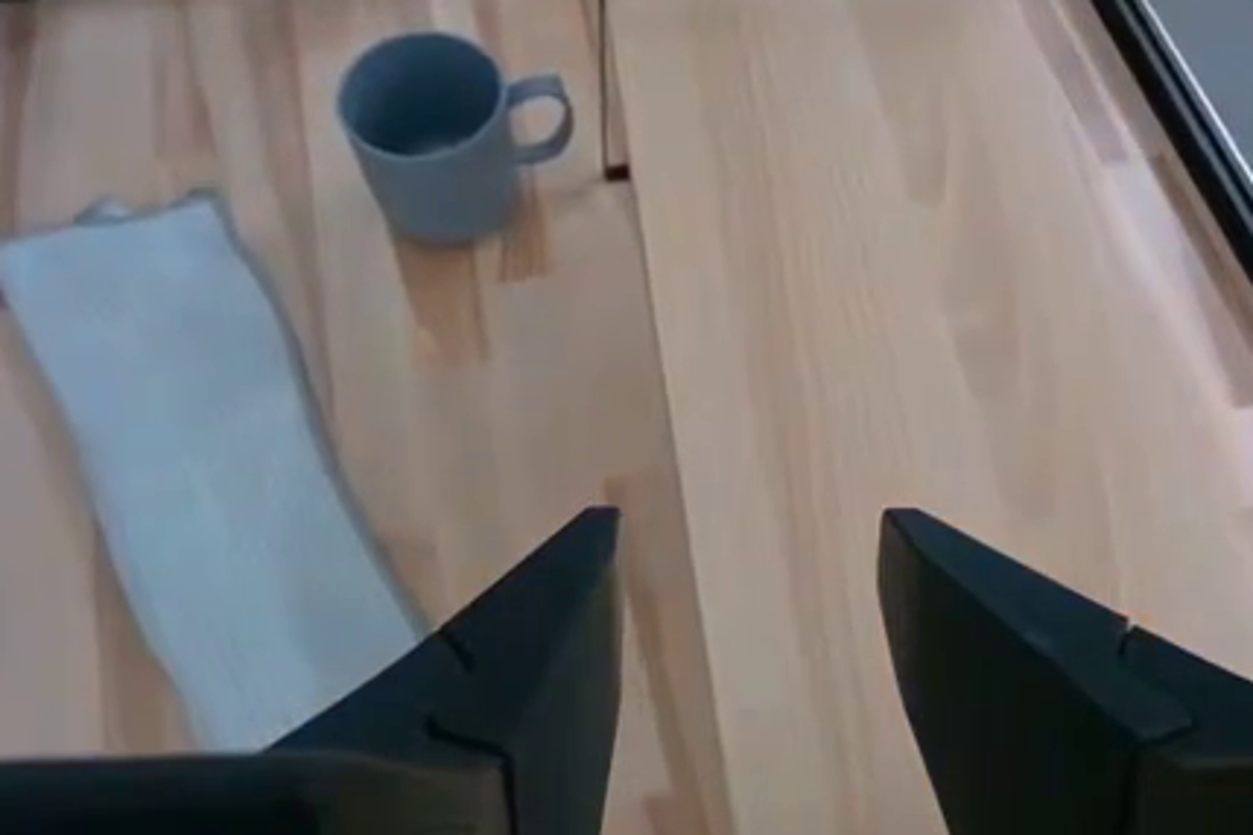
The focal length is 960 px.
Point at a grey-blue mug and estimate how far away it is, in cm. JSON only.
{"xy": [427, 94], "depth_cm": 51.8}
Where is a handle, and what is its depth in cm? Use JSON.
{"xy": [535, 86], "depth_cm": 52.1}
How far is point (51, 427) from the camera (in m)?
0.494
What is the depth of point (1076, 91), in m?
0.628
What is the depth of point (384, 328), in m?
0.530
